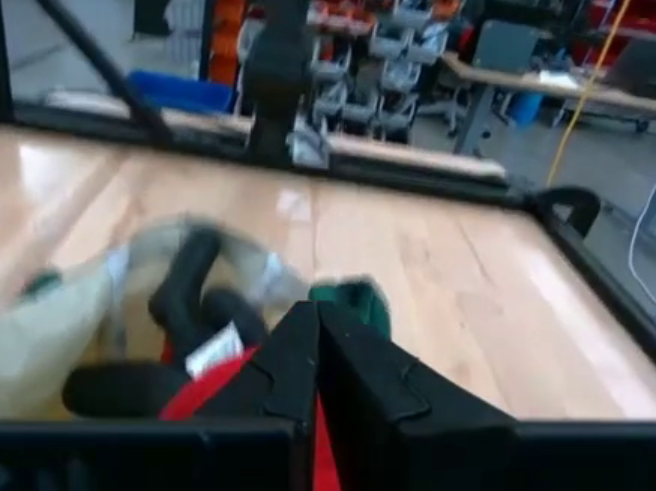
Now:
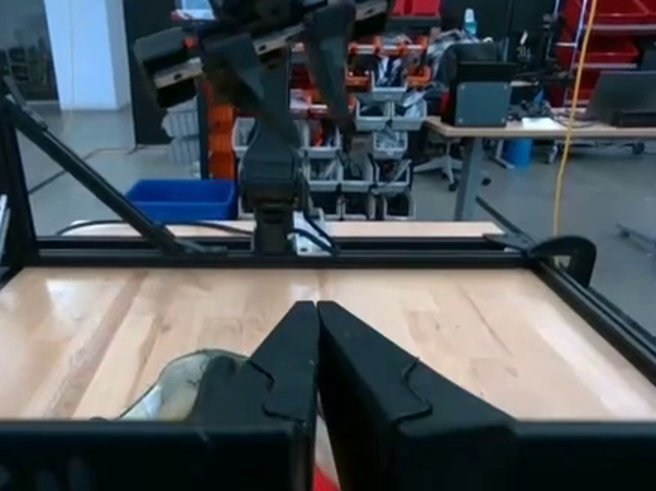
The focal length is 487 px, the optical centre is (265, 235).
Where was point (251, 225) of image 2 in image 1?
[248, 125]
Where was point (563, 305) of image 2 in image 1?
[558, 255]
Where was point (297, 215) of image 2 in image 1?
[300, 119]
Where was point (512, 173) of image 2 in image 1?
[513, 131]
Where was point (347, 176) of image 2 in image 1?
[350, 100]
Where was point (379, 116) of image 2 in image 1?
[395, 41]
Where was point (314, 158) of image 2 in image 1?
[319, 78]
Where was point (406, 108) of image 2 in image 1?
[424, 39]
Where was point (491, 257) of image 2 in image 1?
[492, 195]
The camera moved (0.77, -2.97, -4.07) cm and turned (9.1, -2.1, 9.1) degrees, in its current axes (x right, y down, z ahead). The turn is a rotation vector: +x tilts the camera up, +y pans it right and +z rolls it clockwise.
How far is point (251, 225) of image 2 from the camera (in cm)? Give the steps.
Same point in image 1: (248, 125)
Lens distortion: small
Corrected for the turn = (248, 125) rotated by (-9.1, 2.1, -9.1) degrees = (255, 206)
Shift in y = 206 − 225 = -19 px
Pixels from centre = 206 − 235 = -29 px
Depth = (focal length × move down − pixels from centre × move ahead) / shift = (487 × (-2.97) − (-29) × (-4.07)) / (-19) = (-1446.39 − 118.03) / (-19) = -1564.42 / (-19) = 82.3 cm
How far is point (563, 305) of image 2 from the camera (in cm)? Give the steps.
Same point in image 1: (558, 255)
Lens distortion: small
Corrected for the turn = (558, 255) rotated by (-9.1, 2.1, -9.1) degrees = (592, 284)
Shift in x = 592 − 563 = 29 px
Pixels from centre = 592 − 265 = 327 px
Depth = (focal length × move right − pixels from centre × move ahead) / shift = (487 × 0.77 − 327 × (-4.07)) / 29 = (374.99 − (-1330.89)) / 29 = 1705.88 / 29 = 58.8 cm
